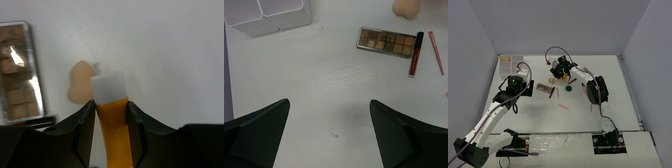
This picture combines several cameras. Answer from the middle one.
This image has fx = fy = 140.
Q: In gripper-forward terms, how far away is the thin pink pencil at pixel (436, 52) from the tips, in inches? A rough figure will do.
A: Roughly 7 in ahead of the tips.
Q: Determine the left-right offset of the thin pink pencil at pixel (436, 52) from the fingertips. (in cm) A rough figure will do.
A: Roughly 23 cm right.
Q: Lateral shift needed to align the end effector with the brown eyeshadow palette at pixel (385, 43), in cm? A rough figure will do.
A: Roughly 12 cm right.
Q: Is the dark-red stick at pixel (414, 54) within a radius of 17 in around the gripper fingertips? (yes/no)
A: Yes
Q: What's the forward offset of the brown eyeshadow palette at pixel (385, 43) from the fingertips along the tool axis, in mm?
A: About 199 mm, forward only.
